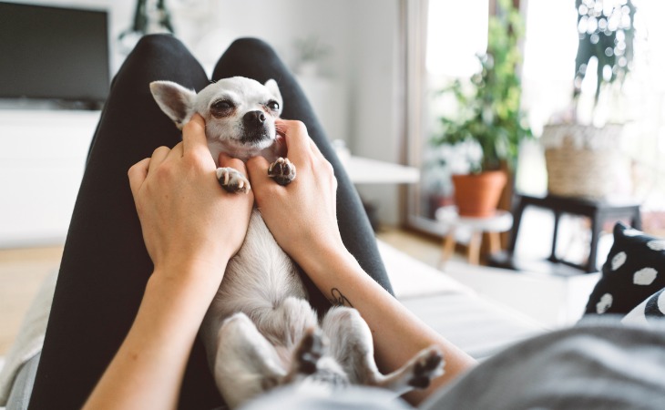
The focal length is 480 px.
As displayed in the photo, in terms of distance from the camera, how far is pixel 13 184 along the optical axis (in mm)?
3404

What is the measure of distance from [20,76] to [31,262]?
1489mm

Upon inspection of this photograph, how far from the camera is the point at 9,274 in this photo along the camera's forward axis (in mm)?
2969

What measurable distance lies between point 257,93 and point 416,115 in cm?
324

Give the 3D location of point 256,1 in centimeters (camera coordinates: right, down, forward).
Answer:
(-73, -196, 459)

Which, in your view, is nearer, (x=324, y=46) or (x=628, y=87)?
(x=628, y=87)

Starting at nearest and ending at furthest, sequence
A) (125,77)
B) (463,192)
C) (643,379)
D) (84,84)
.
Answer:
(643,379) < (125,77) < (463,192) < (84,84)

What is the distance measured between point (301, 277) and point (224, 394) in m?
0.28

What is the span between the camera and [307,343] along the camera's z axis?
1.89 ft

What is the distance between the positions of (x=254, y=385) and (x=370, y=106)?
4245mm

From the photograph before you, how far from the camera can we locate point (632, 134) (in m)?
2.60

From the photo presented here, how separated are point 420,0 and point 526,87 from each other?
134 cm

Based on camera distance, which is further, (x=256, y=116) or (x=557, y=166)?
(x=557, y=166)

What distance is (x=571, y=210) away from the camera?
2.20m

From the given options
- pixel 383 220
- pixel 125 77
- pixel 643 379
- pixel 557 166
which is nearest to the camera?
pixel 643 379

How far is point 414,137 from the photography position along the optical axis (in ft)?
13.8

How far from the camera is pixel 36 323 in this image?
1016 millimetres

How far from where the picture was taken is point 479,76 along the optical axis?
2941mm

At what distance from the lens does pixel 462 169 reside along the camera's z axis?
372 cm

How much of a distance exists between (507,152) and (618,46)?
0.98 metres

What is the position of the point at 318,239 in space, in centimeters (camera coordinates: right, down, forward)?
(-2, 6, 82)

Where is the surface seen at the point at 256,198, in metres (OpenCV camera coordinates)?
(-0.14, -0.01, 0.89)

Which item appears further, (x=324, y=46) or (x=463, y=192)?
(x=324, y=46)
